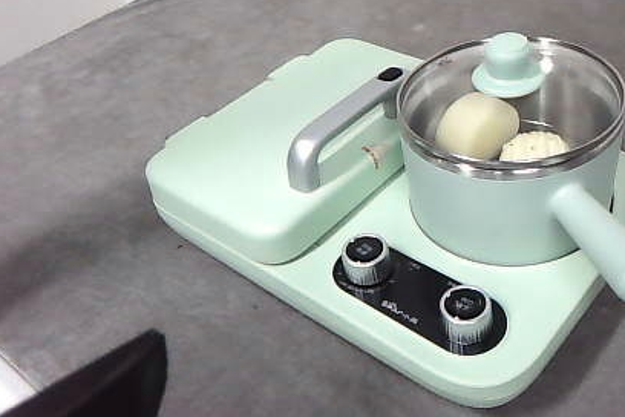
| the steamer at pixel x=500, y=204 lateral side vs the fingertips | right |
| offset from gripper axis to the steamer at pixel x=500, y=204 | 2.5 in to the right, 3.9 in down |
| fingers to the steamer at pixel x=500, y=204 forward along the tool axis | 11.9 in |
